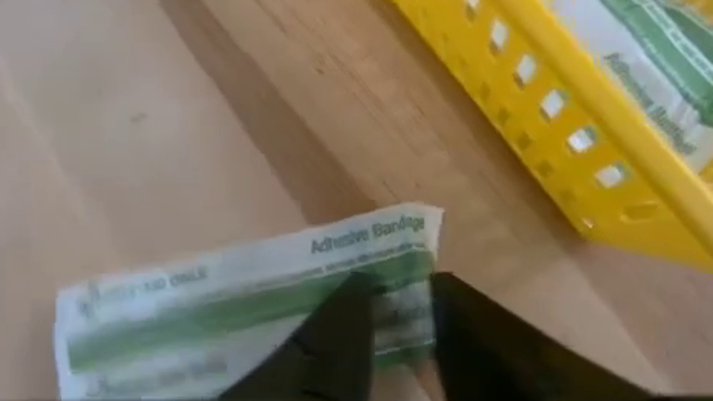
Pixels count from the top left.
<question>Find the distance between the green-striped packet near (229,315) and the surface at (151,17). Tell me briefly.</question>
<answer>Roughly 7.3 cm.</answer>
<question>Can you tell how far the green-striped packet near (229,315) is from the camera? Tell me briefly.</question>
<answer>Maybe 10.5 cm.</answer>
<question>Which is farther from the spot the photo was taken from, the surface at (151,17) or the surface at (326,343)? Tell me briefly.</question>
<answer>The surface at (151,17), I'd say.</answer>
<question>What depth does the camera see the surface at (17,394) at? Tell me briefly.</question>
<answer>10.3 cm from the camera.</answer>
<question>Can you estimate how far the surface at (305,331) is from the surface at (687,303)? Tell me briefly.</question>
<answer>Around 8.2 cm.</answer>
